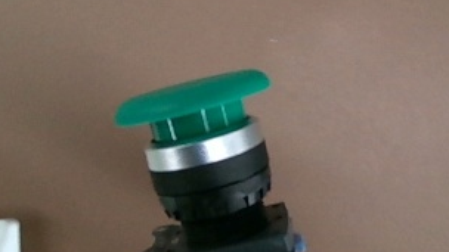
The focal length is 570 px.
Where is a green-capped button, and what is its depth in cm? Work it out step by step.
Position in the image: (192, 109)
Endpoints: (188, 81), (200, 137)
Apparent span = √((200 - 188)² + (137 - 81)²) = 57 px
Physical span ≈ 1.4 cm
Distance from the camera = focal length × physical span / apparent span = 570 × 1.4 / 57 = 14.0 cm
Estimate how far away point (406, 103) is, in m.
0.41
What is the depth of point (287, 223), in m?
0.15
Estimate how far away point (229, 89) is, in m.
0.14
